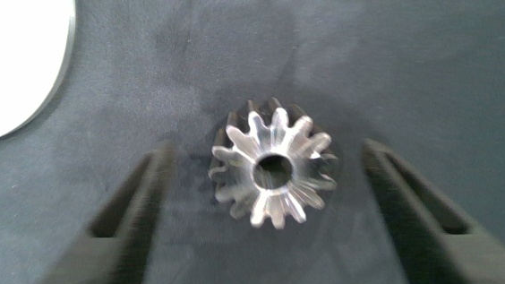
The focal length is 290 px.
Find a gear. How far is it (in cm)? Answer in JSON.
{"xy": [264, 156], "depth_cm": 10.9}
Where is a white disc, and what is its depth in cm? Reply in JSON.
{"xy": [12, 35], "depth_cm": 11.7}
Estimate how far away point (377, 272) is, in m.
0.17
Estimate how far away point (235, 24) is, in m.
0.12
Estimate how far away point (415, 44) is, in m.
0.12
